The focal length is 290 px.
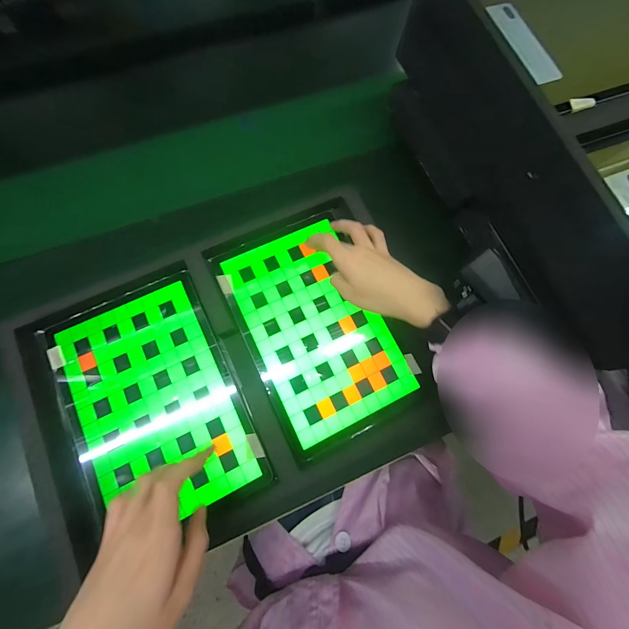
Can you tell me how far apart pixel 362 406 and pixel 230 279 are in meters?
0.212

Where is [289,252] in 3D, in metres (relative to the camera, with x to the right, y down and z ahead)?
(-0.031, -0.077, 0.362)

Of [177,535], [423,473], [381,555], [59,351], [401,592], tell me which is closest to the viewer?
[177,535]

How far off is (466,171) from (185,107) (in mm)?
496

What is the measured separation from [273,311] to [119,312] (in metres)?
0.174

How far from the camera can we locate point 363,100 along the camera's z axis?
0.421 meters

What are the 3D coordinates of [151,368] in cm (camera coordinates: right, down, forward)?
(-17.9, 6.0, 31.8)

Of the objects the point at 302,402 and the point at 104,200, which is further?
the point at 104,200

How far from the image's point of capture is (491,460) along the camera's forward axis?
27.0cm

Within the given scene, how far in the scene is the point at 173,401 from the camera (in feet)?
1.020

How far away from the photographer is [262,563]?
0.393 meters

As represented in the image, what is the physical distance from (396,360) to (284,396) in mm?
135

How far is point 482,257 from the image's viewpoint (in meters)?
0.233

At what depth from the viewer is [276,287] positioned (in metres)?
0.351

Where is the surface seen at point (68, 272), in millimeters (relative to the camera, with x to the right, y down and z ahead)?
(-304, -52, 358)

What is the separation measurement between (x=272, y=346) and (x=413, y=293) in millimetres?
164

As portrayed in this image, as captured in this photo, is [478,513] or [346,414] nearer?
[346,414]

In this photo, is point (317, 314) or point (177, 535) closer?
point (177, 535)

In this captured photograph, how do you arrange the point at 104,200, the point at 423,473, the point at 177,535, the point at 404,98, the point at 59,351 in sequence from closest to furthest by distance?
the point at 177,535 < the point at 59,351 < the point at 404,98 < the point at 423,473 < the point at 104,200

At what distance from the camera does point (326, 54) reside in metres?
0.515

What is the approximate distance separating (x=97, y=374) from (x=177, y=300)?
0.376 ft

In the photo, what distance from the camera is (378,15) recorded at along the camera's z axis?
1.544 ft

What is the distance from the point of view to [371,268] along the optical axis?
28.4cm
